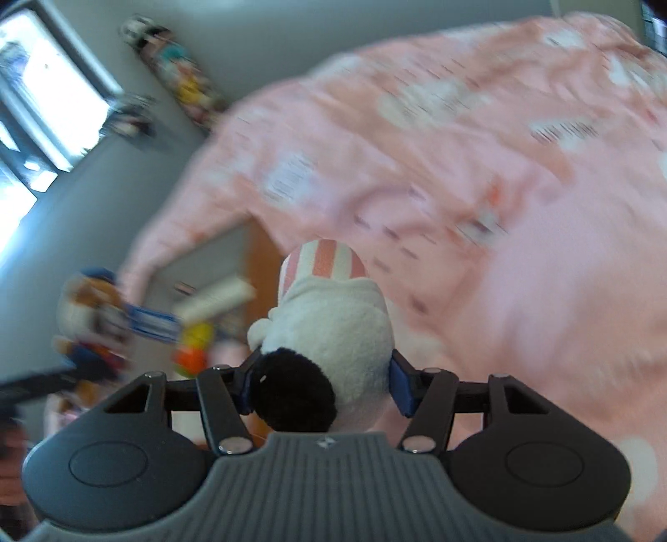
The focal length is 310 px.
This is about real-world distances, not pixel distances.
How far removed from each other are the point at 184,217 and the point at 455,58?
29.90 inches

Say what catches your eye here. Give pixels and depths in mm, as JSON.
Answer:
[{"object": "white plush", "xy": [337, 321], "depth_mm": 119}]

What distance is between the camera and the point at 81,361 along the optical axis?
0.665 ft

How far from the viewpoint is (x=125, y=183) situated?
57.68 inches

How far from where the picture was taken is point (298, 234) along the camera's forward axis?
523 millimetres

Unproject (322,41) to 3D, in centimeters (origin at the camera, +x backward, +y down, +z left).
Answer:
(-154.4, -148.7, 3.8)

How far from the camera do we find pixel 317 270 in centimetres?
13.7

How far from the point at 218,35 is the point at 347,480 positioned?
2372 mm

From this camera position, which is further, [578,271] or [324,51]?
[324,51]

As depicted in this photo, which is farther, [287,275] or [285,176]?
[285,176]

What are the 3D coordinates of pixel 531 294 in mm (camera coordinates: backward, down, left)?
(-220, 12, -167)

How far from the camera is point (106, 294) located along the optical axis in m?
0.23

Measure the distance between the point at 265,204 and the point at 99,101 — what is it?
6.178 ft

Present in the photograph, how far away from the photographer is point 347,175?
48.6 centimetres

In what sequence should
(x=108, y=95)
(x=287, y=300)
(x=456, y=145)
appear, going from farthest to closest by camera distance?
(x=108, y=95) → (x=456, y=145) → (x=287, y=300)

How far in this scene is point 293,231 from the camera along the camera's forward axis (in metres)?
0.53

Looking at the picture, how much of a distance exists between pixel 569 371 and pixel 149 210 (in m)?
1.96

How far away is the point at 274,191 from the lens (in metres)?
0.62
